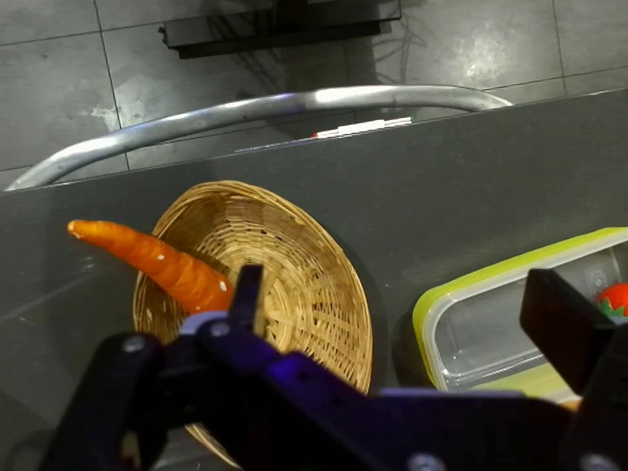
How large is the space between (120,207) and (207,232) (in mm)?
83

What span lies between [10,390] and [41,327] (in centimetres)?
6.2

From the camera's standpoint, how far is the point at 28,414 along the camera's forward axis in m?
0.421

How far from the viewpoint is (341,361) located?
413 millimetres

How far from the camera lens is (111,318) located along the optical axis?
16.59 inches

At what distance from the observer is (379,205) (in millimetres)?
440

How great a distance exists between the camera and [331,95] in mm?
514

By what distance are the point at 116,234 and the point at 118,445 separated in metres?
0.259

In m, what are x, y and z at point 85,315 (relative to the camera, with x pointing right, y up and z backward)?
(-0.199, -0.070, -0.419)

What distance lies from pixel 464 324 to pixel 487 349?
0.116 ft

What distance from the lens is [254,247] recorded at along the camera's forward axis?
418 mm

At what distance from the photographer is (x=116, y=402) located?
0.295ft

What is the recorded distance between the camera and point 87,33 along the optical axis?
1.277m

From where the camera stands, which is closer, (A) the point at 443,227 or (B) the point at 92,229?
(B) the point at 92,229

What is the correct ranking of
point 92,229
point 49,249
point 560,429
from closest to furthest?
point 560,429
point 92,229
point 49,249

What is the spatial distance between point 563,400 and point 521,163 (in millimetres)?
214

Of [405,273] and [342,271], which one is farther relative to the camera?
[405,273]

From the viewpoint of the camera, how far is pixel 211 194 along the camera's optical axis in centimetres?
34.8

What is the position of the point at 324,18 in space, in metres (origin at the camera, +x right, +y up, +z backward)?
(0.029, 0.607, -1.353)

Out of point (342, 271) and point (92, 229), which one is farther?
point (342, 271)

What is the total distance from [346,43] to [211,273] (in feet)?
3.955

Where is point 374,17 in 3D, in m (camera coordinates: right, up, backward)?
(0.171, 0.617, -1.370)

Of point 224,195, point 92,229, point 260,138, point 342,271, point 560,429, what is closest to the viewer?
point 560,429
